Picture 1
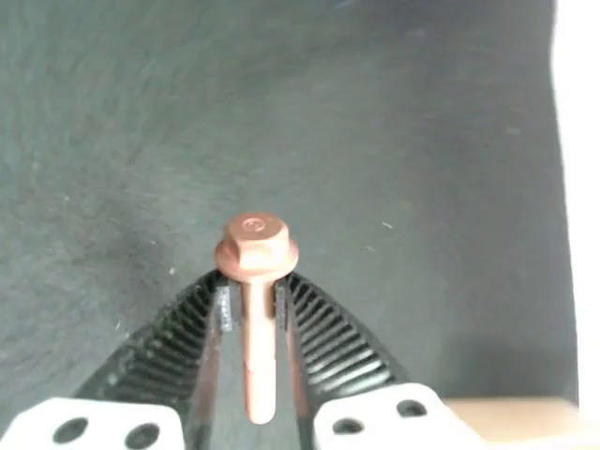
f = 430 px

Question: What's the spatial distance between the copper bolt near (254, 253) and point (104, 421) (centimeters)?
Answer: 5.3 cm

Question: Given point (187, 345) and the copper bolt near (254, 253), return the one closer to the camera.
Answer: point (187, 345)

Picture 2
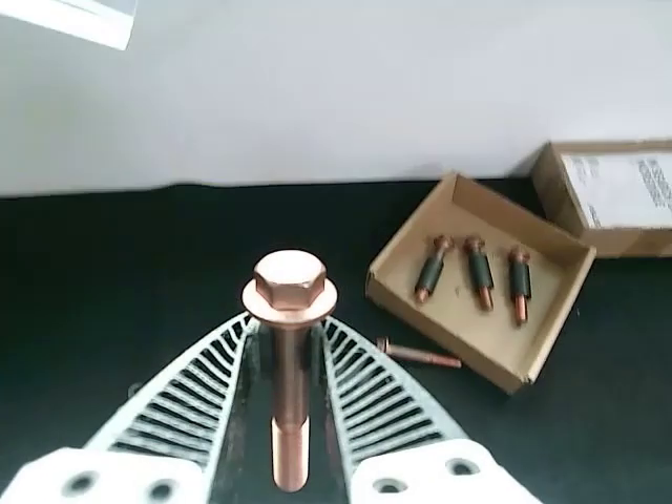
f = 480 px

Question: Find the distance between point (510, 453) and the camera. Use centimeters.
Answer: 37.3 cm

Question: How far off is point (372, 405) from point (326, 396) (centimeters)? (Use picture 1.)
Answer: 0.9 cm

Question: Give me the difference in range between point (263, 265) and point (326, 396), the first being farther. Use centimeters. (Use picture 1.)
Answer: 3.1 cm

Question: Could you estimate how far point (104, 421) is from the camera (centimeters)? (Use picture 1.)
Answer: 7.1 cm

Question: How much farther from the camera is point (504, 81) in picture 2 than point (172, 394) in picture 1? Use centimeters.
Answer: 38.0 cm

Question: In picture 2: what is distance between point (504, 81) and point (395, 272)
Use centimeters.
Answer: 21.2 cm

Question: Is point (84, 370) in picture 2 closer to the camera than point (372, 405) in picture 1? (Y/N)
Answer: N

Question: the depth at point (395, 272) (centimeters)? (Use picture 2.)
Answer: 45.9 cm

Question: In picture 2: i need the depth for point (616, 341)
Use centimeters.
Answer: 44.5 cm

